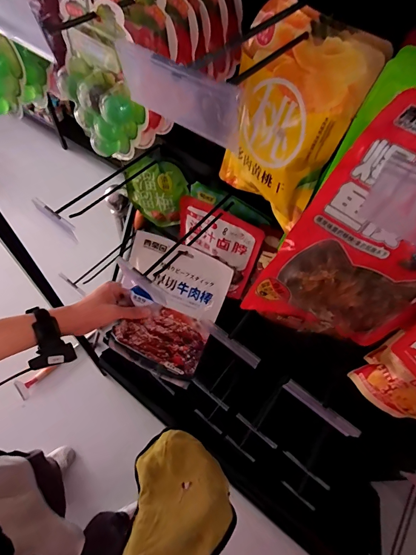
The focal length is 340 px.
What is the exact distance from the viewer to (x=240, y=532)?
1.683 metres

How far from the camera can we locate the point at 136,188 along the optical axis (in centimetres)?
77.8

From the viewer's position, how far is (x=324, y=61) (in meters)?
0.351

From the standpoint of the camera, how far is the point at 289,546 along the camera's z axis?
1500 mm

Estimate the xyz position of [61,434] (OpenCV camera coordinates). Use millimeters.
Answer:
(-670, 714, 1508)

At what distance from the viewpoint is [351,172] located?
0.299 metres

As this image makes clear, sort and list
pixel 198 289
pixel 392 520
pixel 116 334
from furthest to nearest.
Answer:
1. pixel 392 520
2. pixel 116 334
3. pixel 198 289

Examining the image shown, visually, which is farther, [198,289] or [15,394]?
[15,394]

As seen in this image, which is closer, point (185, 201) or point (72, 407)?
point (185, 201)

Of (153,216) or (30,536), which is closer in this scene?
(30,536)

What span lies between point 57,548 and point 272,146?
25.48 inches

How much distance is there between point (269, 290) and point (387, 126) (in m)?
0.205

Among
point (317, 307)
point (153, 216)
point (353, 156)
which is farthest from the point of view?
point (153, 216)

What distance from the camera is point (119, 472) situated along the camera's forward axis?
54.78 inches

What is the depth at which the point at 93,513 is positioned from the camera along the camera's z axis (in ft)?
4.347

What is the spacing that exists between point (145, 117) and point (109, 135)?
0.056 metres

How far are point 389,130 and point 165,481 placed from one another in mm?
510

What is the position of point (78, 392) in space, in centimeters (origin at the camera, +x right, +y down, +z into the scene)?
(-61.5, 54.2, 156.8)

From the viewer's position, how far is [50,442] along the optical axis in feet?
4.898

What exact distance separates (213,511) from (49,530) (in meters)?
0.282

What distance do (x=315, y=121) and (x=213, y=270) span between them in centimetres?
27.9

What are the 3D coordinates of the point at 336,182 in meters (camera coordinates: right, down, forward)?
(0.116, -0.086, 0.308)

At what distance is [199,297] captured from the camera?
58.2 cm
